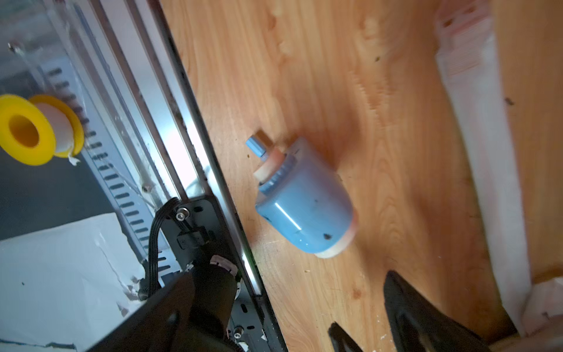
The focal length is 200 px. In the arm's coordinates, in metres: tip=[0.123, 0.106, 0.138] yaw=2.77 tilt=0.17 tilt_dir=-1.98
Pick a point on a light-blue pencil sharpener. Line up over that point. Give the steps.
Light-blue pencil sharpener: pixel (303, 202)
Going straight down, the gripper lands at: (284, 232)
Error right in the picture ≈ 0.012 m
Error up in the picture ≈ 0.021 m
Picture right, in the arm's axes = (cos(yaw), sin(yaw)) = (cos(2.77), sin(2.77)) = (-0.932, 0.363)
Picture up, in the arm's axes = (-sin(yaw), cos(yaw)) = (-0.363, -0.932)
Move = error right * picture right + error up * picture up = 0.012 * (-0.932, 0.363) + 0.021 * (-0.363, -0.932) = (-0.019, -0.015) m
New position = tip + move = (0.123, 0.106) + (-0.019, -0.015) = (0.104, 0.091) m
Length of the move = sqrt((-0.019)^2 + (-0.015)^2) = 0.024 m
Lined up to begin with (within 0.02 m)? 0.024 >= 0.02, so no
